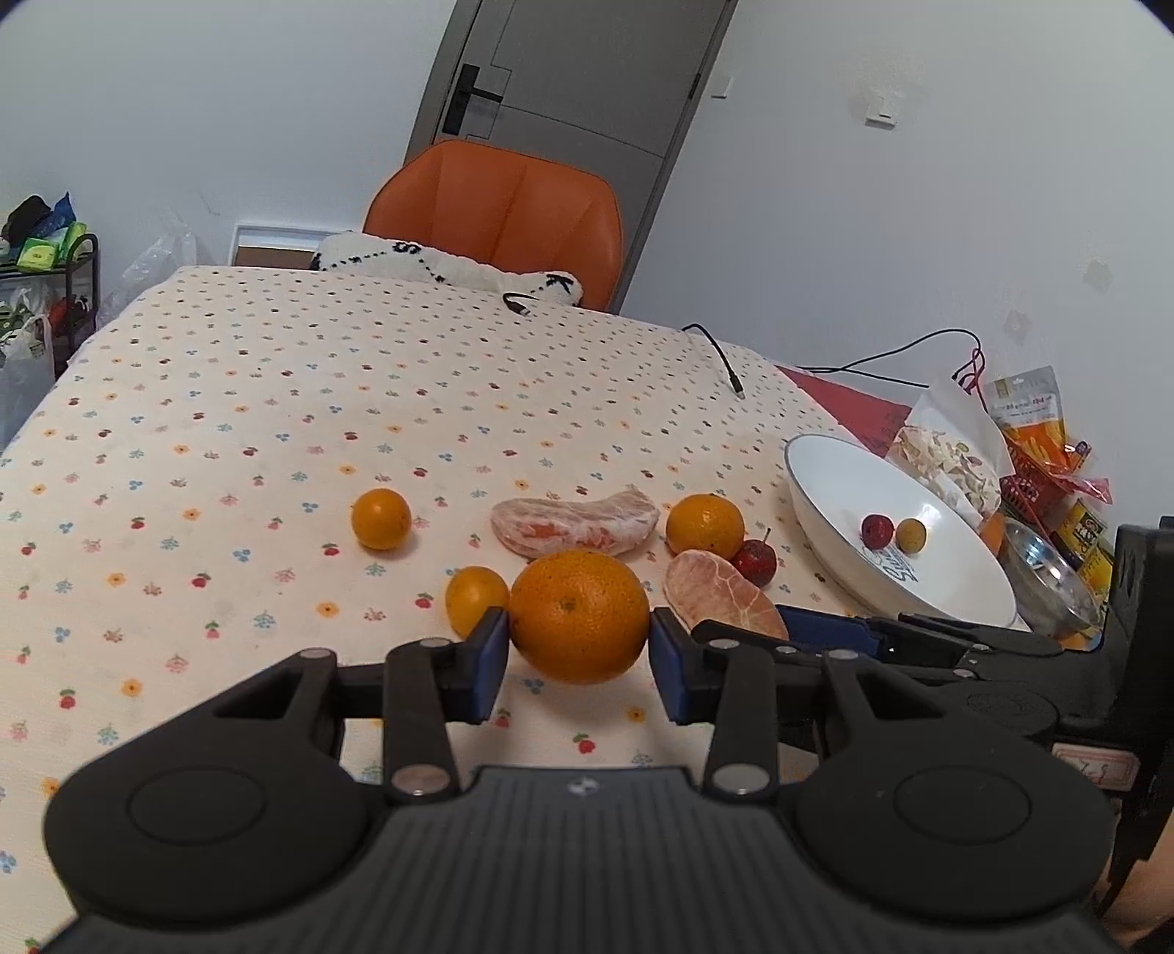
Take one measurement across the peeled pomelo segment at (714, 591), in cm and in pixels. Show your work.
Real size: about 4.7 cm
Endpoints: (664, 587), (767, 597)
Apparent size = sqrt((767 - 664)^2 + (597 - 587)^2) = 103 px
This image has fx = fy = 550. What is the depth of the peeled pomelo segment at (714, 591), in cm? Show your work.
Depth = focal length * real size / apparent size = 550 * 4.7 / 103 = 25.1 cm
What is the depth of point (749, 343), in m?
1.39
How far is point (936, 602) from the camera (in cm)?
32.3
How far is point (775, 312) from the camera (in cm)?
130.6
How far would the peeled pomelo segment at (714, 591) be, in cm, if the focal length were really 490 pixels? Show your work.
Depth = focal length * real size / apparent size = 490 * 4.7 / 103 = 22.4 cm
